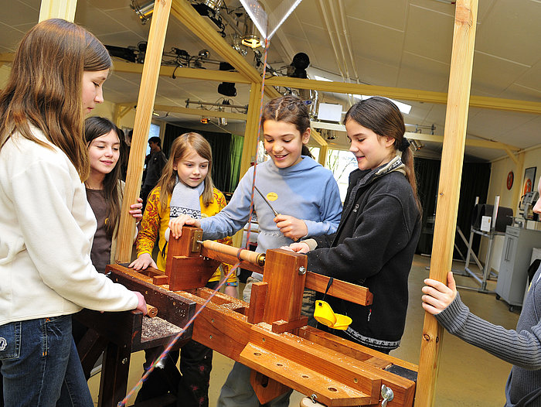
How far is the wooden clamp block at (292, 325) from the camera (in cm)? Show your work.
Opposite edges: (271, 329), (308, 321)
True span ≈ 8.9 cm
Apparent span = sqrt((308 - 271)^2 + (329 - 321)^2) = 38 px
Focal length ≈ 430 px
Depth = focal length * true span / apparent span = 430 * 8.9 / 38 = 100.7 cm
